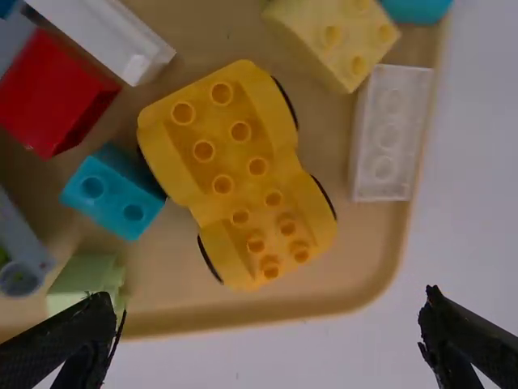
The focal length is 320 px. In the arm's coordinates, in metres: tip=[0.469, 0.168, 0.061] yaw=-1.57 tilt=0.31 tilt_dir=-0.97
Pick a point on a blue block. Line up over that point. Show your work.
Blue block: pixel (114, 192)
Where the gripper would land: (241, 249)
Error right in the picture ≈ -0.046 m
Error up in the picture ≈ 0.029 m
Picture right, in the arm's axes = (cos(yaw), sin(yaw)) = (cos(-1.57), sin(-1.57)) = (0.001, -1.000)
Picture up, in the arm's axes = (-sin(yaw), cos(yaw)) = (1.000, 0.001)
Move = error right * picture right + error up * picture up = -0.046 * (0.001, -1.000) + 0.029 * (1.000, 0.001) = (0.029, 0.046) m
Goal = tip + move = (0.469, 0.168) + (0.029, 0.046) = (0.498, 0.214) m
Length of the move = sqrt(0.029^2 + 0.046^2) = 0.054 m
Already lined up (within 0.02 m)? 0.054 >= 0.02, so no
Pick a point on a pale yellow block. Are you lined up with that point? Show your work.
Pale yellow block: pixel (336, 36)
Where the gripper would land: (241, 249)
Error right in the picture ≈ 0.041 m
Error up in the picture ≈ 0.085 m
Picture right, in the arm's axes = (cos(yaw), sin(yaw)) = (cos(-1.57), sin(-1.57)) = (0.001, -1.000)
Picture up, in the arm's axes = (-sin(yaw), cos(yaw)) = (1.000, 0.001)
Move = error right * picture right + error up * picture up = 0.041 * (0.001, -1.000) + 0.085 * (1.000, 0.001) = (0.085, -0.041) m
Goal = tip + move = (0.469, 0.168) + (0.085, -0.041) = (0.554, 0.127) m
Length of the move = sqrt(0.085^2 + (-0.041)^2) = 0.094 m
Lined up (within 0.02 m)? 0.094 >= 0.02, so no
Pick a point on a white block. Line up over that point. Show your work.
White block: pixel (392, 134)
Where the gripper would land: (241, 249)
Error right in the picture ≈ 0.079 m
Error up in the picture ≈ 0.046 m
Picture right, in the arm's axes = (cos(yaw), sin(yaw)) = (cos(-1.57), sin(-1.57)) = (0.001, -1.000)
Picture up, in the arm's axes = (-sin(yaw), cos(yaw)) = (1.000, 0.001)
Move = error right * picture right + error up * picture up = 0.079 * (0.001, -1.000) + 0.046 * (1.000, 0.001) = (0.046, -0.079) m
Goal = tip + move = (0.469, 0.168) + (0.046, -0.079) = (0.515, 0.089) m
Length of the move = sqrt(0.046^2 + (-0.079)^2) = 0.091 m
Already lined up (within 0.02 m)? 0.091 >= 0.02, so no
